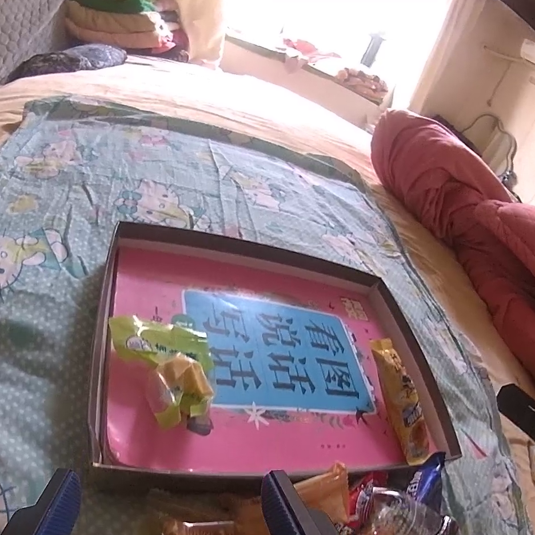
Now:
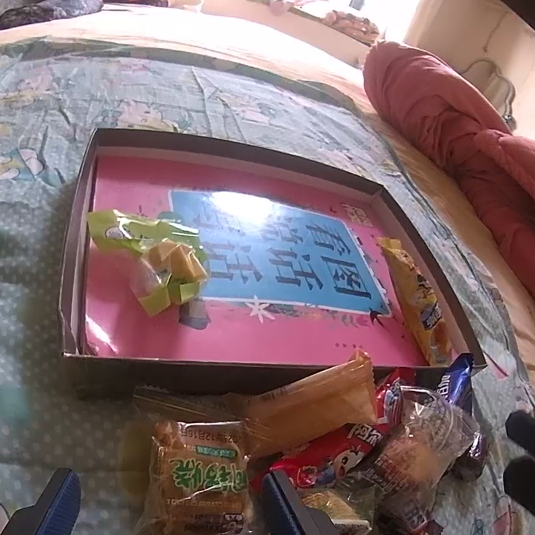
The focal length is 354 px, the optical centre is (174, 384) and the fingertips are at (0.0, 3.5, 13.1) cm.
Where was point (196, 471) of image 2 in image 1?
out of view
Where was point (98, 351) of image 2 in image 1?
[118, 456]
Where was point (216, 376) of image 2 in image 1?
[215, 482]
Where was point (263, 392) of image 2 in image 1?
[253, 497]
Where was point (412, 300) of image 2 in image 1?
[396, 399]
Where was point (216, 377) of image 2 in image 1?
[215, 483]
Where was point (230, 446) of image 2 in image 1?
out of view
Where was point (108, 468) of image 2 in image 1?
out of view
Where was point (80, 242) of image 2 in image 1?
[103, 346]
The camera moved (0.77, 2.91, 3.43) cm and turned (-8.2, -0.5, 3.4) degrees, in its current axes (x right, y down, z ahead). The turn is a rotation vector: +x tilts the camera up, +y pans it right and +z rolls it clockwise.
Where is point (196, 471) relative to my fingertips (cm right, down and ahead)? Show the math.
Same point in image 1: out of view, so can't triangulate
Depth ~ 13.2 cm
Right of the camera = (x - centre x) * depth / focal length = (196 - 174) * 13.2 / 354 = 0.8 cm
Down from the camera = (y - centre y) * depth / focal length = (471 - 384) * 13.2 / 354 = 3.2 cm
From the fingertips = (right, down, depth) - fingertips = (0.8, 3.2, 13.2) - (0.0, 3.5, 13.1) = (0.8, -0.3, 0.1) cm
Between the fingers? yes
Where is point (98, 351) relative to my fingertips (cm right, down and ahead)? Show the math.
Same point in image 1: (118, 456)
Lens distortion: small
With the camera's turn undone = (118, 456) rotated by (8.2, 0.5, -3.4) degrees = (125, 407)
Parallax in y = 407 - 351 = 56 px
Pixels from centre = 407 - 384 = 23 px
Depth = (focal length * move down - pixels from centre * move ahead) / parallax = (354 * 2.91 - 23 * 3.43) / 56 = (1030.14 - 78.89) / 56 = 951.25 / 56 = 17.0 cm
Right of the camera = (x - centre x) * depth / focal length = (98 - 174) * 17.0 / 354 = -3.6 cm
Down from the camera = (y - centre y) * depth / focal length = (351 - 384) * 17.0 / 354 = -1.6 cm
From the fingertips = (right, down, depth) - fingertips = (-3.6, -1.6, 17.0) - (0.0, 3.5, 13.1) = (-3.6, -5.1, 3.9) cm
Between the fingers? no
